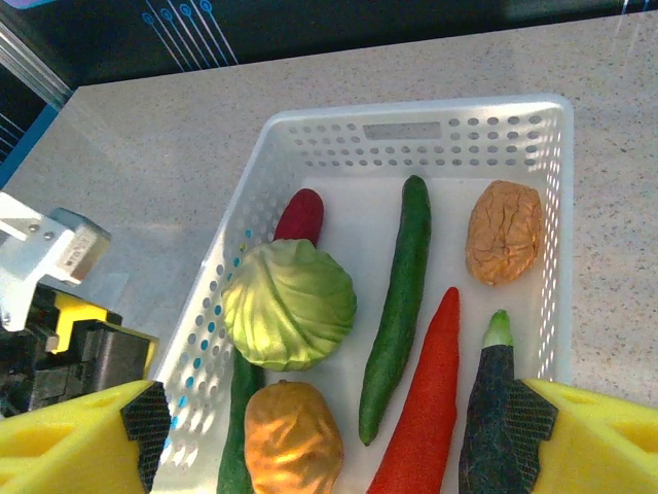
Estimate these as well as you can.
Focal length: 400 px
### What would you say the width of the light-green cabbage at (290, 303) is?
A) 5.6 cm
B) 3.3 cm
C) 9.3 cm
C)

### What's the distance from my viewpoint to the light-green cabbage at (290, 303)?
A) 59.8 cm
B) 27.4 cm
B)

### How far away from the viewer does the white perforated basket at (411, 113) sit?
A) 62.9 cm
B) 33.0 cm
B)

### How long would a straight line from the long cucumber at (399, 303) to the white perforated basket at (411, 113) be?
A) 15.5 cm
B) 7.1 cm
A)

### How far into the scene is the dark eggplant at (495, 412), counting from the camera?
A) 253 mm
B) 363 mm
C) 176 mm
A)

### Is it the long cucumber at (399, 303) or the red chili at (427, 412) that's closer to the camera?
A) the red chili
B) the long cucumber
A)

